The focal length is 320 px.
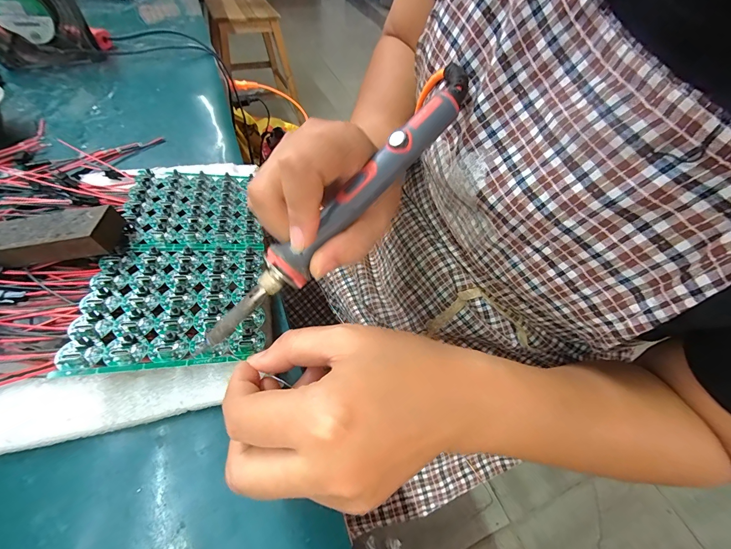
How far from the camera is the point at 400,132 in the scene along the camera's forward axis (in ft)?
0.570

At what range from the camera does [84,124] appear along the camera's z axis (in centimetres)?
38.3

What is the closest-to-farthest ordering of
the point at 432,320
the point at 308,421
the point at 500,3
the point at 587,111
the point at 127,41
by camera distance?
the point at 308,421, the point at 587,111, the point at 500,3, the point at 432,320, the point at 127,41

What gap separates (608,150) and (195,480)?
265 mm

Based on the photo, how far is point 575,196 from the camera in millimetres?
152

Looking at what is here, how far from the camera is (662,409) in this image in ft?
0.626

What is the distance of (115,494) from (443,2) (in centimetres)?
33.7

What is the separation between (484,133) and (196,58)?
1.822 ft

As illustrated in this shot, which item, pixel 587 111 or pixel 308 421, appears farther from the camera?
pixel 587 111

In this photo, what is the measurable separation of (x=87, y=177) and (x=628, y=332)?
44.7 centimetres

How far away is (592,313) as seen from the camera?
0.175m

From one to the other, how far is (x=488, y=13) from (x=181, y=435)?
299 mm

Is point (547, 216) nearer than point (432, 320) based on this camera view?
Yes

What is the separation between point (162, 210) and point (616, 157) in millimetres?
306

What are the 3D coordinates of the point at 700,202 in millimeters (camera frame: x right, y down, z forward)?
(132, -28, 127)

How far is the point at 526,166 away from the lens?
17.2 centimetres

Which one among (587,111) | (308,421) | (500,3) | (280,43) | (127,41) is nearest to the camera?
(308,421)

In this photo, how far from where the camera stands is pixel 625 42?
0.140 m

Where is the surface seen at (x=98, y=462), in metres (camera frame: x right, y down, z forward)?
(-0.151, 0.106, 0.179)

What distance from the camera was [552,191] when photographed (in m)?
0.160

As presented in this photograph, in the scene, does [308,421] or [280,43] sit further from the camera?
[280,43]

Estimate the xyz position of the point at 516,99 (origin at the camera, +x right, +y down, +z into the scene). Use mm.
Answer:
(82, -96, 175)

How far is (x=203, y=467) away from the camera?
0.181 m
